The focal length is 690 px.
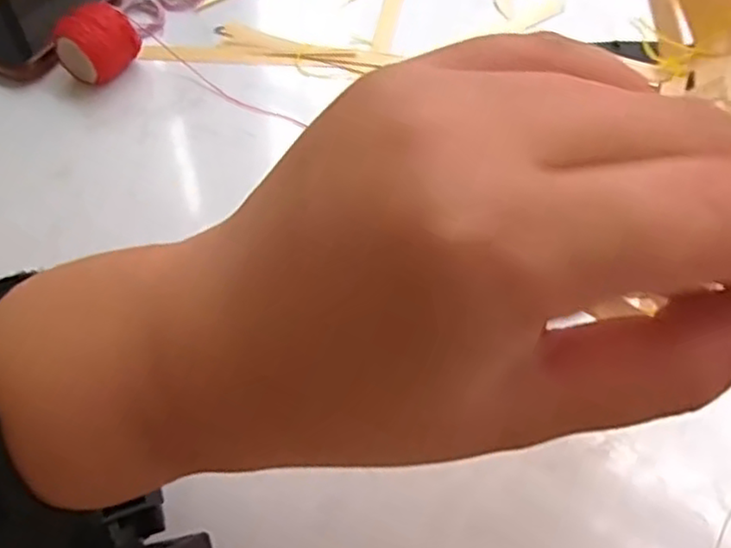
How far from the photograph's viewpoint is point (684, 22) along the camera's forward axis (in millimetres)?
225

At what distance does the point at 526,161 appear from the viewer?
0.353 feet

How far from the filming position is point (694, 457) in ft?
0.871

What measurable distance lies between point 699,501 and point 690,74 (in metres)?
0.146

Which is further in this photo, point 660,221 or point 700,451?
point 700,451

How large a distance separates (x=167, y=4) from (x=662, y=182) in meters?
0.345

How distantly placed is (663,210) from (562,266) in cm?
1.7

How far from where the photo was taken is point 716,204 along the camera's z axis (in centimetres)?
10.6

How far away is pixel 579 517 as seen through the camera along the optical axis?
9.89 inches

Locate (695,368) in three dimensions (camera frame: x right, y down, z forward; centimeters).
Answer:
(5.8, 1.6, 13.0)

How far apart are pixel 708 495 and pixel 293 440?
0.177m

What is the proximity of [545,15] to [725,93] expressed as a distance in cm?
20.9

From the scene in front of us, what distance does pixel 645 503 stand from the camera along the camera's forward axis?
0.255 meters

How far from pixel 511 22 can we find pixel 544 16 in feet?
0.069

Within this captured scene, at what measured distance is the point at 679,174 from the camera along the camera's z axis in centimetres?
10.8

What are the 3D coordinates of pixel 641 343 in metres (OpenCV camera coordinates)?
(0.050, 0.012, 0.133)

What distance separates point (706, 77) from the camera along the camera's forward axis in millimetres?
212

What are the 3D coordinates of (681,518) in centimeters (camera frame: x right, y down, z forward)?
(10.6, 8.1, 25.2)

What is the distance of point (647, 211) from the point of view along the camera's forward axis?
0.340 ft
